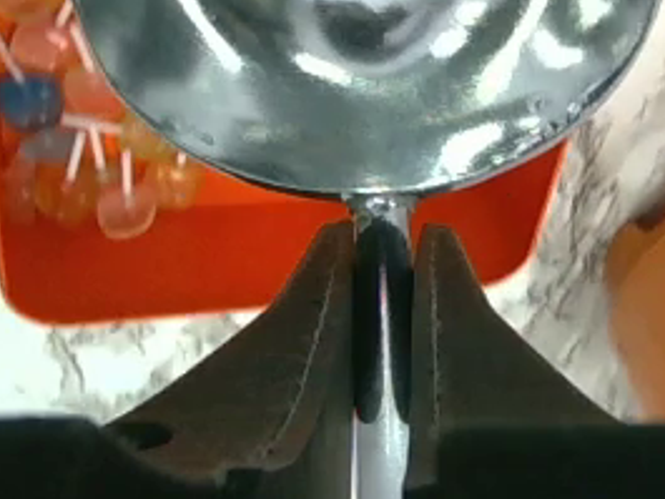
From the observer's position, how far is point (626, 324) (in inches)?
17.15

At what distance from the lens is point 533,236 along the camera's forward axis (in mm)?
356

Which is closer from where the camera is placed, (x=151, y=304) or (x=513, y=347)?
(x=513, y=347)

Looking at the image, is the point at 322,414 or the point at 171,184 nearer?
the point at 322,414

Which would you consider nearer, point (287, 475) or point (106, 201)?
point (287, 475)

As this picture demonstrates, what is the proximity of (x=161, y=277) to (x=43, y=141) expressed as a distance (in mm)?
62

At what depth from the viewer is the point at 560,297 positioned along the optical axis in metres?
0.479

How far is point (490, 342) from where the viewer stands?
98 millimetres

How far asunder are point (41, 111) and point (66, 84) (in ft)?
0.043

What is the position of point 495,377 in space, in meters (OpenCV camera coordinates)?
(0.015, 0.011, 0.089)

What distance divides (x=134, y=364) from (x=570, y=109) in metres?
0.369

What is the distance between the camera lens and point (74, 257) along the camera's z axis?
0.357 meters

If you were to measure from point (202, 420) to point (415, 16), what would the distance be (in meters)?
0.044

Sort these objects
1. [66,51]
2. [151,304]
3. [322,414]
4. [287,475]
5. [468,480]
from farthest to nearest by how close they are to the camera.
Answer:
1. [151,304]
2. [66,51]
3. [322,414]
4. [287,475]
5. [468,480]

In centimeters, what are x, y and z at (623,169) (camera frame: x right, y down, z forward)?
(12.8, -3.5, 42.4)

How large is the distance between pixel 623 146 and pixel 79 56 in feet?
0.744

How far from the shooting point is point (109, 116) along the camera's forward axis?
34.2 centimetres

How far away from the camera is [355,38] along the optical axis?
9.9cm

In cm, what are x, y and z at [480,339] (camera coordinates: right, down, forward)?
(1.5, 0.9, 9.8)

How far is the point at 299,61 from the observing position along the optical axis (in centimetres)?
10.1

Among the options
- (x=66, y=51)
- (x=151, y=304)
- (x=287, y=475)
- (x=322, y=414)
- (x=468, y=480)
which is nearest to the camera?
(x=468, y=480)

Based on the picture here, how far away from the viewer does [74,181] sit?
35.4cm

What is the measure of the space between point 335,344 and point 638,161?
352 millimetres
